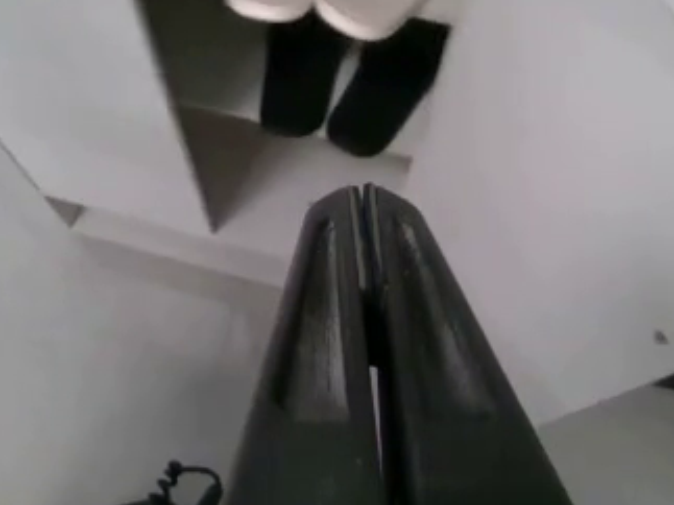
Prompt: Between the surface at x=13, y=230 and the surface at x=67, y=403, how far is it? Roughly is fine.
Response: 12 inches.

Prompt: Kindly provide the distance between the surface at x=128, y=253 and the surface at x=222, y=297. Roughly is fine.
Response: 7 inches.

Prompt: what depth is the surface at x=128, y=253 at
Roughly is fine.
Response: 44 inches.

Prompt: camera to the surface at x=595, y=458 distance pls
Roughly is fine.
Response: 40 inches.

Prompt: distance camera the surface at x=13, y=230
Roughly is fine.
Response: 44 inches.

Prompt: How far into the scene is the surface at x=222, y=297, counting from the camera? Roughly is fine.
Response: 43 inches.

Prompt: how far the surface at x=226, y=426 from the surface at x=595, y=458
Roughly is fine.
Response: 22 inches.

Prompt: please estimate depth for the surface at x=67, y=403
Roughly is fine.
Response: 42 inches.

